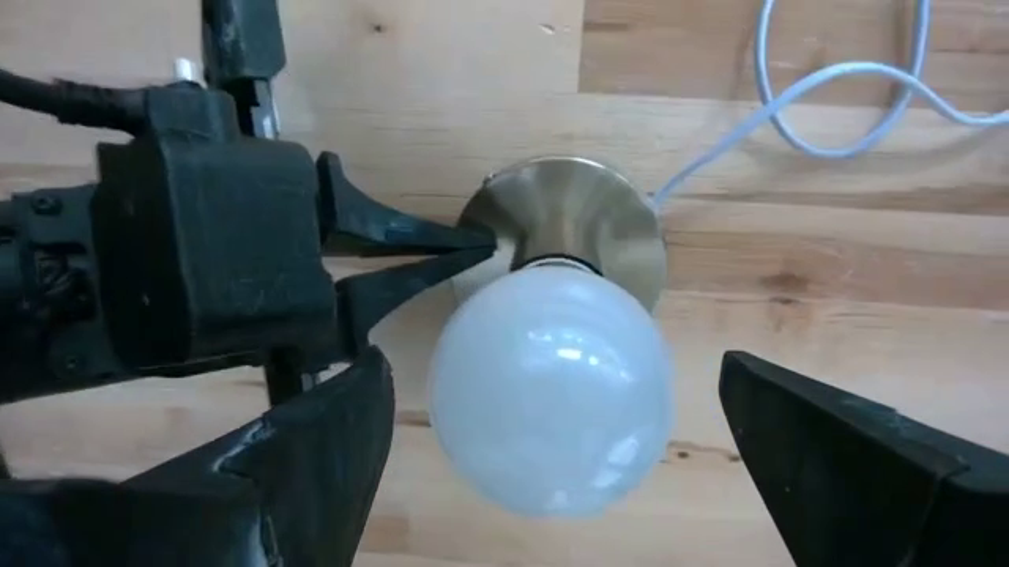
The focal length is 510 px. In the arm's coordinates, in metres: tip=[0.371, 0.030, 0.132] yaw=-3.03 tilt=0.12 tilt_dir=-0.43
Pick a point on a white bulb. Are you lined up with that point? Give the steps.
White bulb: pixel (552, 400)
Going straight down, the gripper lands at: (560, 374)
Error right in the image ≈ -0.002 m
Error up in the image ≈ -0.006 m
Image right, in the arm's axes = (cos(yaw), sin(yaw)) = (cos(-3.03), sin(-3.03)) = (-0.994, -0.111)
Image up, in the arm's axes = (-sin(yaw), cos(yaw)) = (0.111, -0.994)
Move = error right × image right + error up × image up = -0.002 × (-0.994, -0.111) + (-0.006) × (0.111, -0.994) = (0.001, 0.006) m
New position = tip + move = (0.371, 0.030) + (0.001, 0.006) = (0.372, 0.036) m
Length of the move = √(0.001² + 0.006²) = 0.006 m
Lined up (within 0.02 m)? 0.006 < 0.02, so yes
